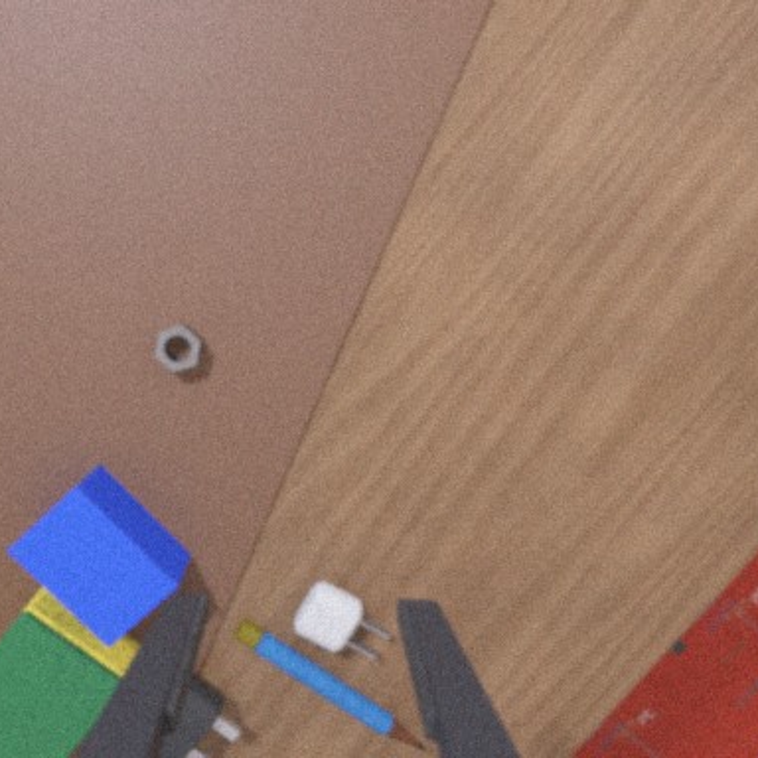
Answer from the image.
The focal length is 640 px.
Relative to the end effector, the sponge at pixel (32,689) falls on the left.
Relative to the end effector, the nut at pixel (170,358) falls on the left.
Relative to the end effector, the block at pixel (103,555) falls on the left.
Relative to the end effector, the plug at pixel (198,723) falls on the left.
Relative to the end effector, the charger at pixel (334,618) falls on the right.
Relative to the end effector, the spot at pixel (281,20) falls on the left.
